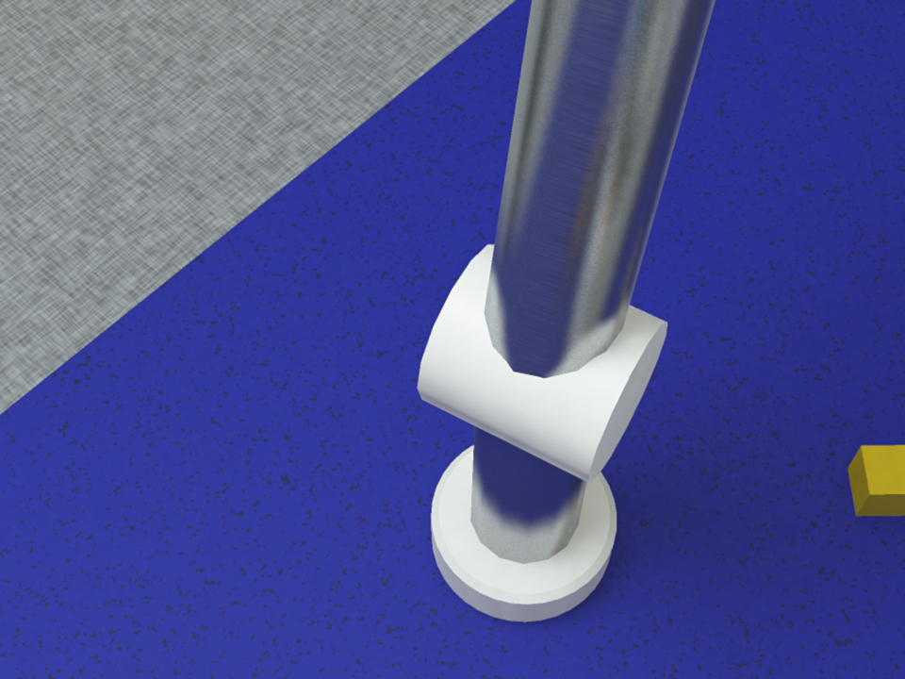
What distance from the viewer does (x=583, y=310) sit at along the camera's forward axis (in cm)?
52.8

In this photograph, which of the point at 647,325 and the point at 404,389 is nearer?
the point at 647,325

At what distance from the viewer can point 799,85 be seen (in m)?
0.933

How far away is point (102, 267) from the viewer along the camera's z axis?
77.90 inches

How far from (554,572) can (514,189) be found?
0.283 metres

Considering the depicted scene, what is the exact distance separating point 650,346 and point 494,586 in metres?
0.198

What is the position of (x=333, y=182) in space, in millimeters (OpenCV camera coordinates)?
(-76, -100, 891)

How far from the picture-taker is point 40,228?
6.600 feet

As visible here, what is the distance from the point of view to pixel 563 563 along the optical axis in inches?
28.50

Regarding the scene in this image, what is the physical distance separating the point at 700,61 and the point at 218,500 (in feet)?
1.440

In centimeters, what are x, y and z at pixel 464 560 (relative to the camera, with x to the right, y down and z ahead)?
(0.6, 11.5, 72.4)

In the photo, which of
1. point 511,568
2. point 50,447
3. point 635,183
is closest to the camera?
point 635,183

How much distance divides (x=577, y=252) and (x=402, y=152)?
0.419m

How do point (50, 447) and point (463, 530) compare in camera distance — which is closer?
point (463, 530)

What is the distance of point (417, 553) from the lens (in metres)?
0.764

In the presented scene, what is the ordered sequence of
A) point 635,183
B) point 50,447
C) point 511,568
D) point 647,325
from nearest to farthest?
point 635,183, point 647,325, point 511,568, point 50,447

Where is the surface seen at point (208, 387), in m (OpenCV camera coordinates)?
(-0.142, 0.028, 0.815)

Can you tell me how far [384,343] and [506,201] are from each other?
1.079 feet

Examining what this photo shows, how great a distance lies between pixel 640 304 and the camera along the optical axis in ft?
2.774

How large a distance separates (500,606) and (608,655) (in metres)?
0.064

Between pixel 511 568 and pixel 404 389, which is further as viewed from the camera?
pixel 404 389

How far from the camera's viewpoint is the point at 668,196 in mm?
886

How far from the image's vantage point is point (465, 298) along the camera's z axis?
57.2cm
